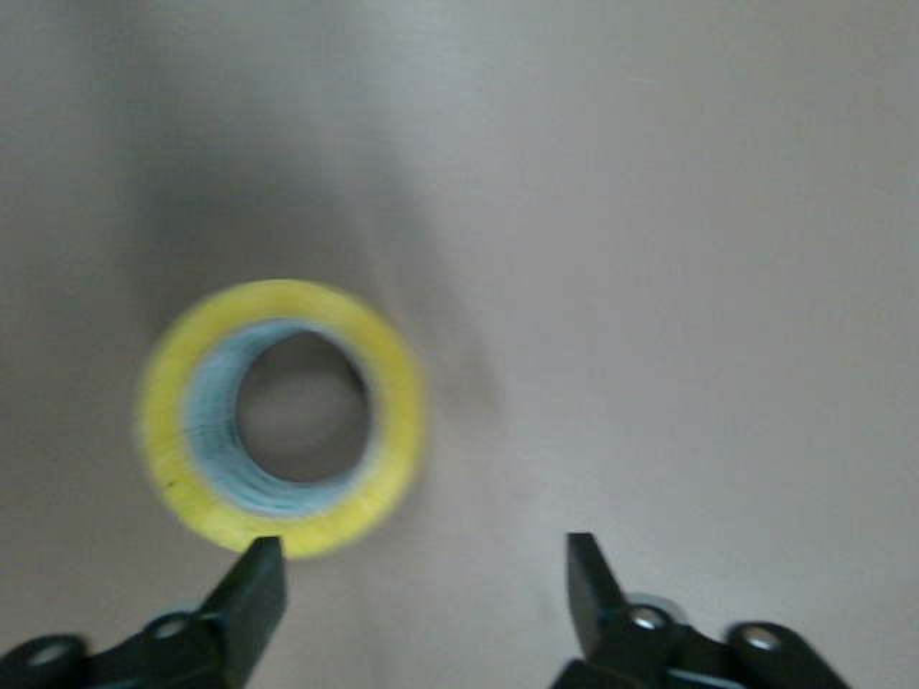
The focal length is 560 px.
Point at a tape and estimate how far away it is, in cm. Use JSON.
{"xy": [279, 418], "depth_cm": 25.9}
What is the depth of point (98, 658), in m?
0.106
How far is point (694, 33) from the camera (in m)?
0.279
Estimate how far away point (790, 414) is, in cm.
28.0
